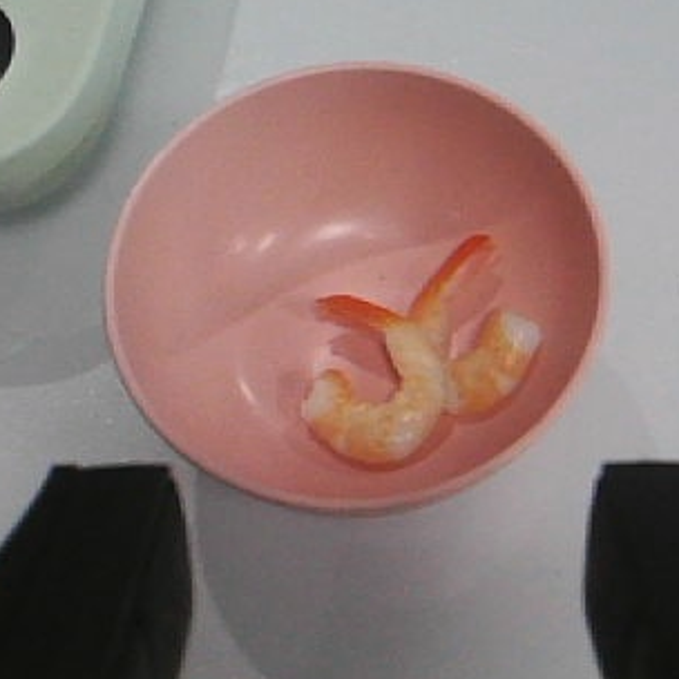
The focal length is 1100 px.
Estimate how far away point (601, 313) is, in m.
0.28
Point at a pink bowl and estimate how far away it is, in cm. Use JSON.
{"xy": [336, 179], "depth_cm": 34.5}
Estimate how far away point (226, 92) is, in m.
0.40
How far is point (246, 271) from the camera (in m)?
0.34
